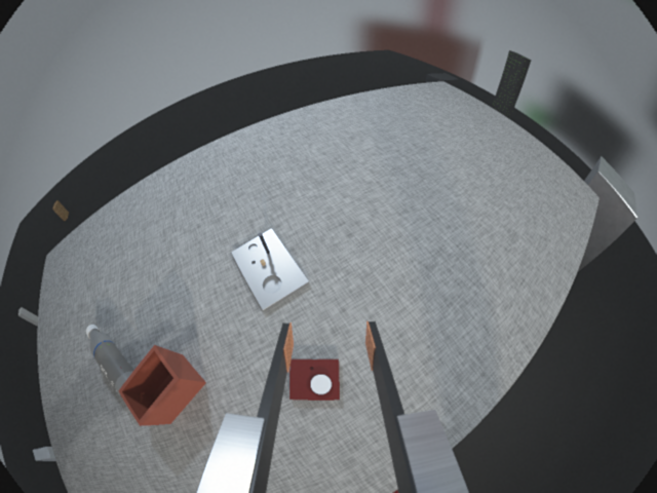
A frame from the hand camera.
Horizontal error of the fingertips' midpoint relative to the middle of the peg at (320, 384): 33 millimeters
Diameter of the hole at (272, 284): 32 millimeters
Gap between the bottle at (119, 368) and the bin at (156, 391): 18 millimeters
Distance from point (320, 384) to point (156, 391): 275 millimeters
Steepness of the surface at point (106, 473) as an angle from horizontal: 0°
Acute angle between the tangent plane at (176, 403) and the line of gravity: 0°
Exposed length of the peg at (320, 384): 7 millimeters
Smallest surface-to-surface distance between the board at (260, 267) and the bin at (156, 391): 147 millimeters
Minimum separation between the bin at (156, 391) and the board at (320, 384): 132 millimeters
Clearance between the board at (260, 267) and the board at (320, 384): 85 millimeters
